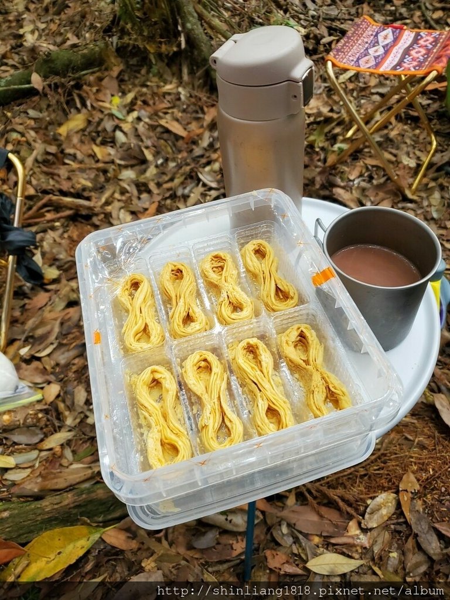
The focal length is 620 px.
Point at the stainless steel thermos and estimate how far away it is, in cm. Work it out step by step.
Position in the image: (262, 109)
Edges: (262, 187), (264, 27)
Size in the image = sqrt((264 - 262)^2 + (187 - 27)^2) = 160 px
Actual size ≈ 12.9 cm
Depth = focal length * actual size / size in the image = 620 * 12.9 / 160 = 50.0 cm
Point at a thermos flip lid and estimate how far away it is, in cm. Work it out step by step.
Position in the image: (261, 57)
Edges: (211, 62), (303, 53)
Size in the image = sqrt((303 - 211)^2 + (62 - 53)^2) = 92 px
Actual size ≈ 7.2 cm
Depth = focal length * actual size / size in the image = 620 * 7.2 / 92 = 48.5 cm
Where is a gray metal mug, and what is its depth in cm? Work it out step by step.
Position in the image: (394, 238)
Edges: (368, 206), (404, 337)
Size in the image = sqrt((404 - 368)^2 + (337 - 206)^2) = 136 px
Actual size ≈ 10.9 cm
Depth = focal length * actual size / size in the image = 620 * 10.9 / 136 = 49.7 cm
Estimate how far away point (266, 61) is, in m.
0.470
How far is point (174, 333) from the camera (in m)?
0.499
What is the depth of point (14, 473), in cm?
70.5
